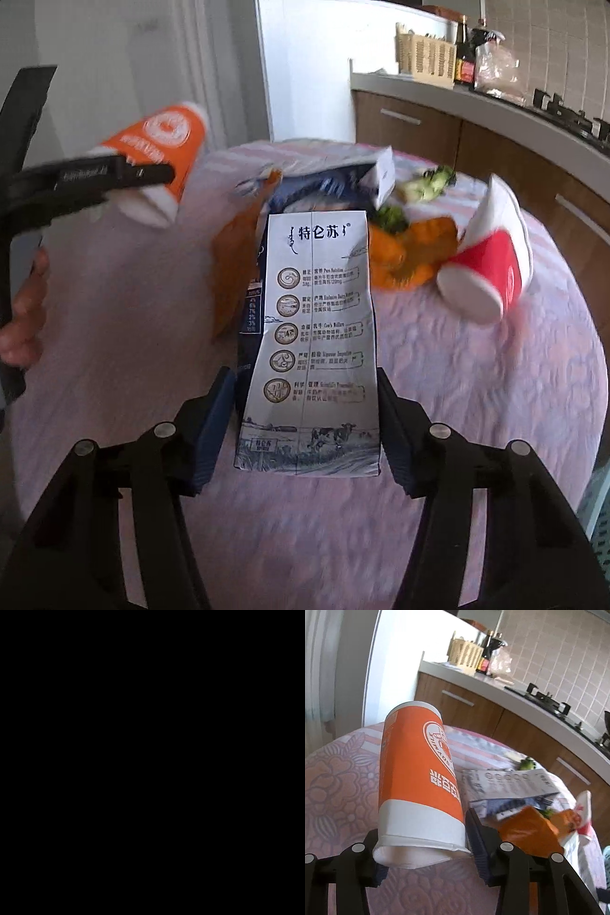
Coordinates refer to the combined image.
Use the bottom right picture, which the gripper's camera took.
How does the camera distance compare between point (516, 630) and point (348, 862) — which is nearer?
point (348, 862)

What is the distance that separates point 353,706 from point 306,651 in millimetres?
386

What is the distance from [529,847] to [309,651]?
3.156ft

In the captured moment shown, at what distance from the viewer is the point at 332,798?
0.161 meters

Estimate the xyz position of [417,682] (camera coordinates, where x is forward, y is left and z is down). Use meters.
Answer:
(0.703, 0.164, -0.351)

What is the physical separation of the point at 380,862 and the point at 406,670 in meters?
0.704

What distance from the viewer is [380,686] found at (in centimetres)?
55.9

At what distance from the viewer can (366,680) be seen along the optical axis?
499 mm

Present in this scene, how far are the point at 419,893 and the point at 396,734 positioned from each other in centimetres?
13.8

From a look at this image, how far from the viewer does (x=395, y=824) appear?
0.063 meters

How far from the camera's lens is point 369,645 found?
43.1 centimetres

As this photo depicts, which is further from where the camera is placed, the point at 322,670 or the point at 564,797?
the point at 322,670

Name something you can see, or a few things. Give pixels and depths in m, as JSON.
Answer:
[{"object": "kitchen counter", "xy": [509, 697], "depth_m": 0.514}]

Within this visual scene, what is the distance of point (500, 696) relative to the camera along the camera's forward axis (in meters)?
0.531

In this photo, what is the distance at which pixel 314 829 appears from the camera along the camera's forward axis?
0.124 metres

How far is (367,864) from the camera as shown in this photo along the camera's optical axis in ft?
0.203

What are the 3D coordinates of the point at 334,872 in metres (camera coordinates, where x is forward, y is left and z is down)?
(0.052, 0.052, 0.048)

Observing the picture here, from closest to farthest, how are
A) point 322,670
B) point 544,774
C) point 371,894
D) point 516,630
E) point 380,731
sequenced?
point 371,894 < point 544,774 < point 380,731 < point 322,670 < point 516,630
